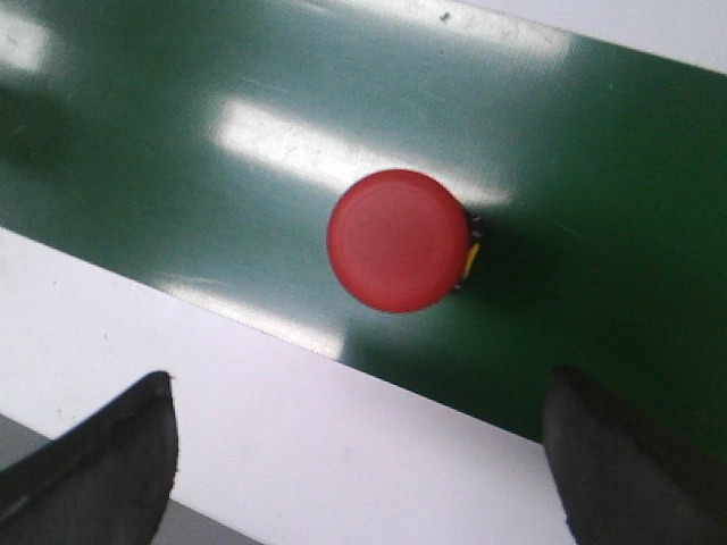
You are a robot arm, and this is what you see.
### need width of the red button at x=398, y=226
roughly 34 mm

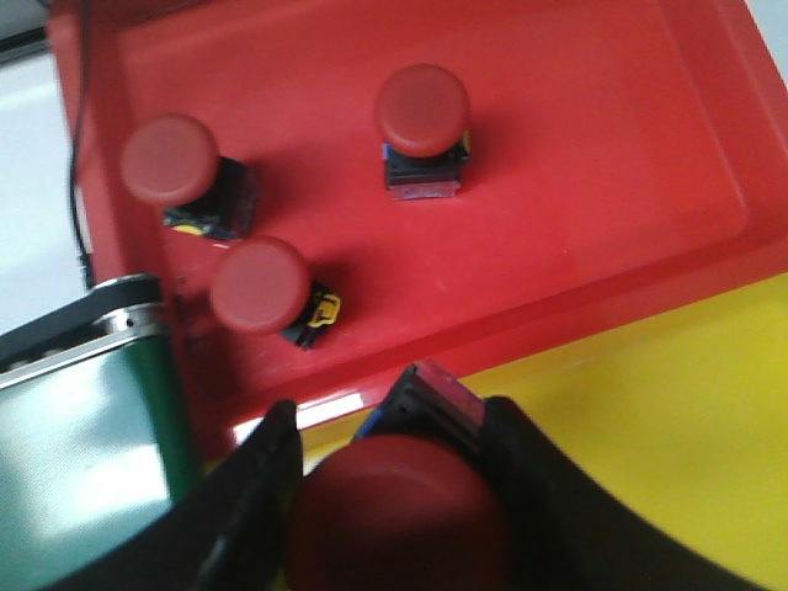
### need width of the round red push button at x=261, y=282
roughly 37 mm

